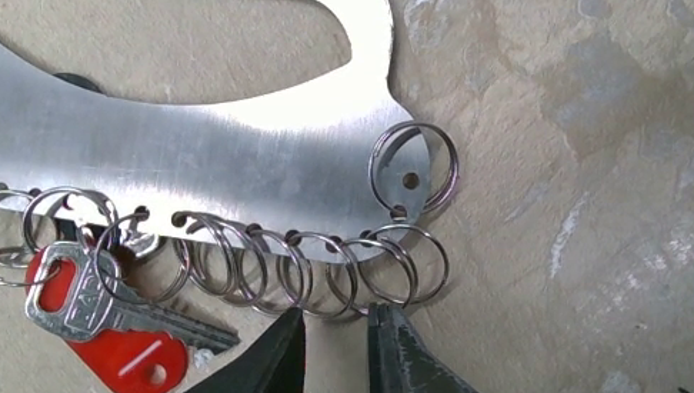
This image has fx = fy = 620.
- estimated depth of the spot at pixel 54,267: 158 millimeters.
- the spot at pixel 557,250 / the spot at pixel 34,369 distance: 145 millimeters.
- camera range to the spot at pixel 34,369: 172 millimeters.
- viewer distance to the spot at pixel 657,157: 147 millimeters.
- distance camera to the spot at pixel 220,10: 162 millimeters.
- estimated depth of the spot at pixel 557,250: 151 millimeters.
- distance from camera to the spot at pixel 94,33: 168 millimeters.
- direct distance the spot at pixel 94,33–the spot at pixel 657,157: 149 millimeters.
